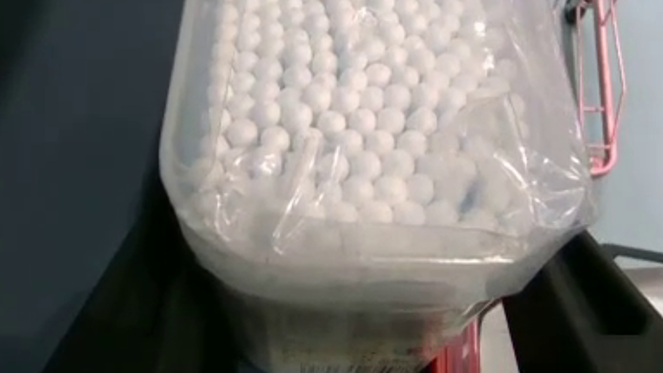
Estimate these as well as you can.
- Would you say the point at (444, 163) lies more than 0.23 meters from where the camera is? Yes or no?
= No
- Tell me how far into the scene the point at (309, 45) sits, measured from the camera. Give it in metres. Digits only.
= 0.101
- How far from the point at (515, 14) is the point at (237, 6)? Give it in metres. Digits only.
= 0.052
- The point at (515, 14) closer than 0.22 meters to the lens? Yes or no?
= Yes
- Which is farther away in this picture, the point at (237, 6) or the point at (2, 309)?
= point at (2, 309)
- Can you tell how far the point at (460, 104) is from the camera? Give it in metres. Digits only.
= 0.098
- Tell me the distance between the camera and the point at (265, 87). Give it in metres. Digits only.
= 0.096
